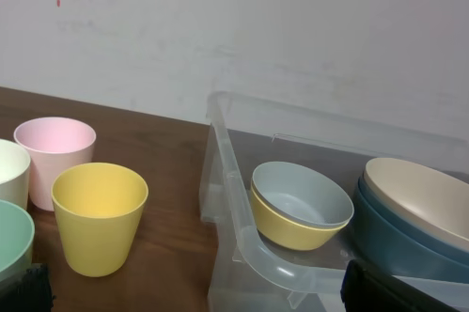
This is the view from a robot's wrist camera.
Side to side, the width of the yellow cup at (100, 191) is about 6.8cm.
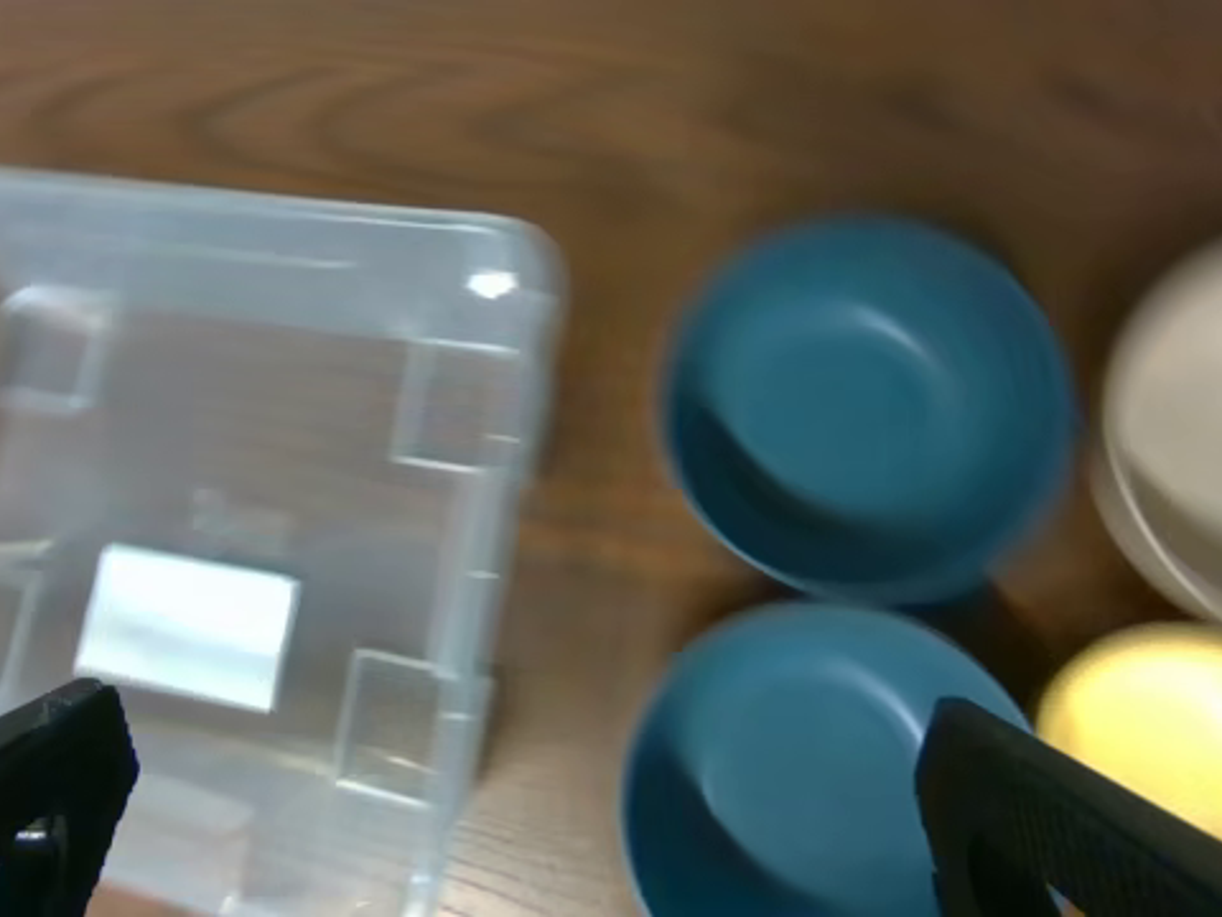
Side to side, the width of the blue bowl at (866, 403) is about 17.1cm.
